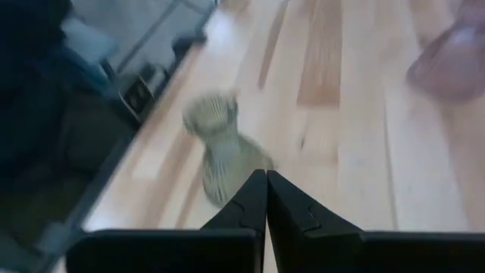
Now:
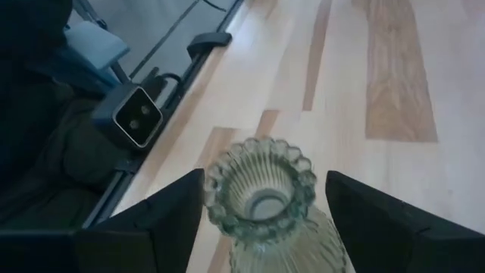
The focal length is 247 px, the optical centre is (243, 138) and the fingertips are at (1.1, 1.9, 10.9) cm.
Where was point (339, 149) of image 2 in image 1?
[278, 115]
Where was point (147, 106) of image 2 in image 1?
[143, 91]
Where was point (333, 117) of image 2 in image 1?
[277, 94]
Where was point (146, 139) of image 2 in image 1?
[141, 116]
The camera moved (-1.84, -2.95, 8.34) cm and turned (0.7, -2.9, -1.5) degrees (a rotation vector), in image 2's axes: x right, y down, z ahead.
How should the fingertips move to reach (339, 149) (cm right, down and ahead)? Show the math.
Same point in image 1: (278, 115)
Lens distortion: small
Corrected for the turn = (278, 115) rotated by (-0.7, 2.9, 1.5) degrees = (291, 119)
Shift in x = 291 - 339 = -48 px
Pixels from centre = 291 - 243 = 48 px
Depth = (focal length × move right - pixels from centre × move ahead) / shift = (247 × (-1.84) - 48 × 8.34) / (-48) = (-454.48 - 400.32) / (-48) = -854.8 / (-48) = 17.8 cm
Right of the camera = (x - centre x) × depth / focal length = (339 - 243) × 17.8 / 247 = 6.9 cm
Down from the camera = (y - centre y) × depth / focal length = (149 - 138) × 17.8 / 247 = 0.8 cm
Offset = (right, down, depth) - fingertips = (6.9, 0.8, 17.8) - (1.1, 1.9, 10.9) = (5.8, -1.1, 6.9) cm
Would the fingertips close on that exact spot? no
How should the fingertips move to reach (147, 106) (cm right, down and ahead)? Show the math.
Same point in image 1: (143, 91)
Lens distortion: small, but there's too little parallax to triangulate reliably
Depth ≈ 22.5 cm
Right of the camera = (x - centre x) × depth / focal length = (147 - 243) × 22.5 / 247 = -8.7 cm
Down from the camera = (y - centre y) × depth / focal length = (106 - 138) × 22.5 / 247 = -2.9 cm
Offset = (right, down, depth) - fingertips = (-8.7, -2.9, 22.5) - (1.1, 1.9, 10.9) = (-9.8, -4.8, 11.6) cm
Would the fingertips close on that exact spot? no
